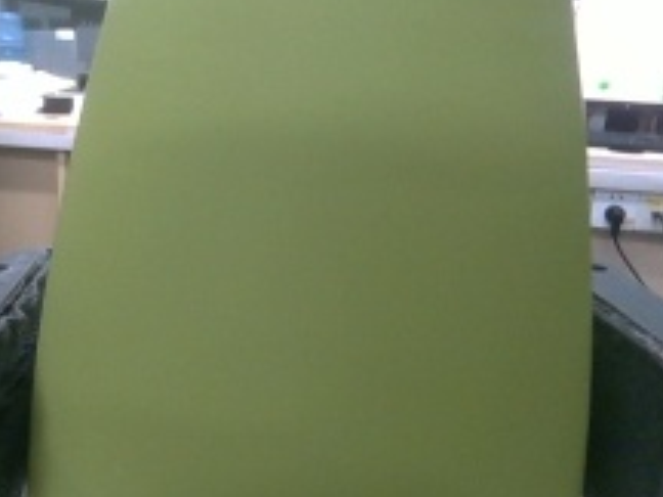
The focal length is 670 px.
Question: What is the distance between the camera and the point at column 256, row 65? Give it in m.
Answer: 0.060 metres

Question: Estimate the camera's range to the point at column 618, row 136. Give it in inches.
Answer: 70.6 inches

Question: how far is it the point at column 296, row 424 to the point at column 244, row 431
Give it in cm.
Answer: 0.5 centimetres

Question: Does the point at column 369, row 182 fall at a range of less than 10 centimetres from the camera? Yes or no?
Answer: yes

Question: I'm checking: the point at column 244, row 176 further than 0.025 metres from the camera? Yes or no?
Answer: yes

